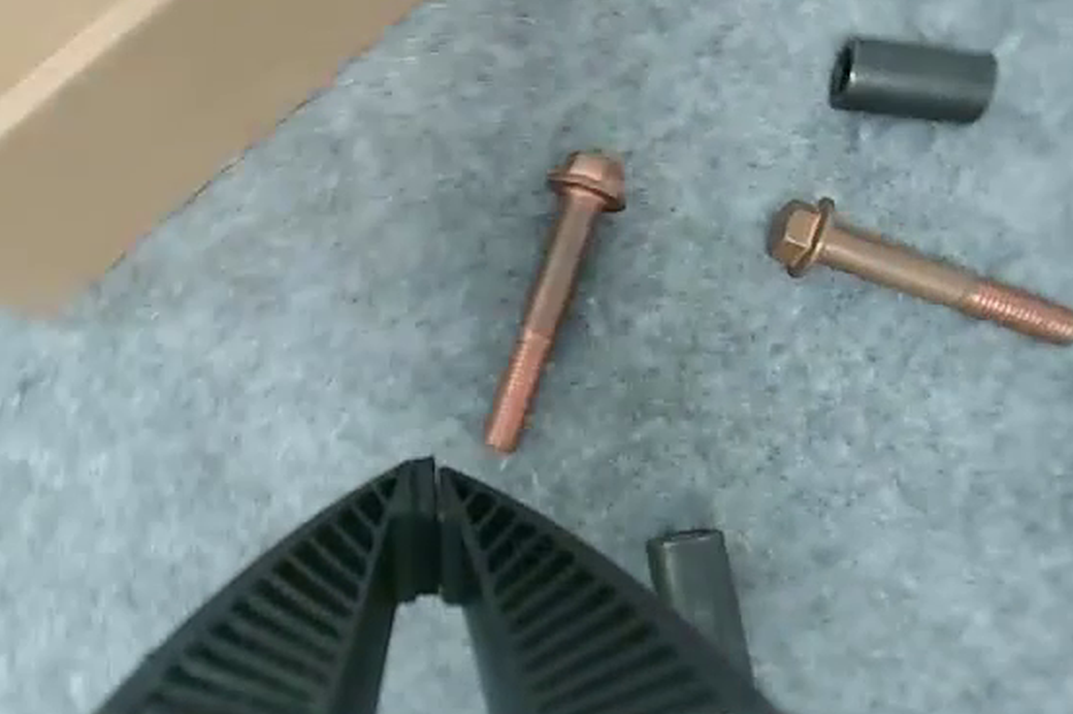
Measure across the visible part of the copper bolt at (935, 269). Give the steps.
Actual span ≈ 6.6 cm
Edge pixels: (773, 227), (1040, 297)
Span in pixels = √((1040 - 773)² + (297 - 227)²) = 276 px
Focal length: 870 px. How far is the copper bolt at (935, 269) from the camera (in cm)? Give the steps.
Depth = focal length × actual span / span in pixels = 870 × 6.6 / 276 = 20.8 cm
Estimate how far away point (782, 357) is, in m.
0.22
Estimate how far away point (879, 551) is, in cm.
21.0
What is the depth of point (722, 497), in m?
0.21
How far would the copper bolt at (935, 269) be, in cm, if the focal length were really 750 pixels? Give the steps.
Depth = focal length × actual span / span in pixels = 750 × 6.6 / 276 = 17.9 cm
